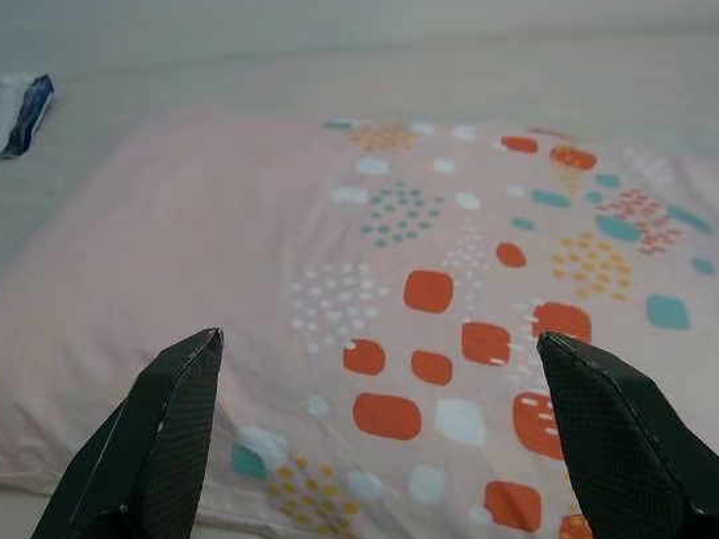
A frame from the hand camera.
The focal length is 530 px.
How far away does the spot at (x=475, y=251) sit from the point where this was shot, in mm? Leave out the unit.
342
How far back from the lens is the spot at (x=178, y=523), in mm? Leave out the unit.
79
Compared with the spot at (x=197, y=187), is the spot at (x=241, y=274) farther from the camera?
nope
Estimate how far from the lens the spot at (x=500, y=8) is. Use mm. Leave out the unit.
870
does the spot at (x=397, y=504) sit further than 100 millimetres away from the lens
yep
